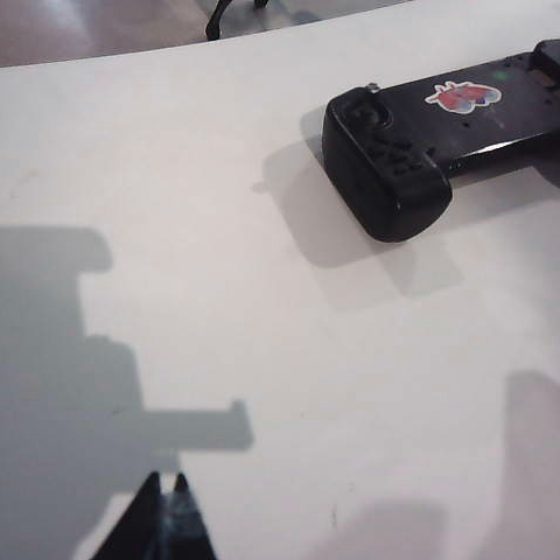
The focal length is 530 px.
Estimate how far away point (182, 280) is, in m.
0.315
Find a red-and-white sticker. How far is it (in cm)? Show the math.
Position in the image: (462, 95)
Endpoints: (435, 91), (493, 104)
Size in the image = √((493 - 435)² + (104 - 91)²) = 59 px
Actual size ≈ 3.8 cm
Depth = focal length × actual size / size in the image = 530 × 3.8 / 59 = 34.1 cm
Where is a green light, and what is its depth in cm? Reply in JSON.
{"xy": [498, 76], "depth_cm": 37.1}
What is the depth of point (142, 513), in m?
0.084
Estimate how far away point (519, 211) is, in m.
0.338
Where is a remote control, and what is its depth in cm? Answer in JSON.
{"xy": [440, 133], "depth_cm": 33.8}
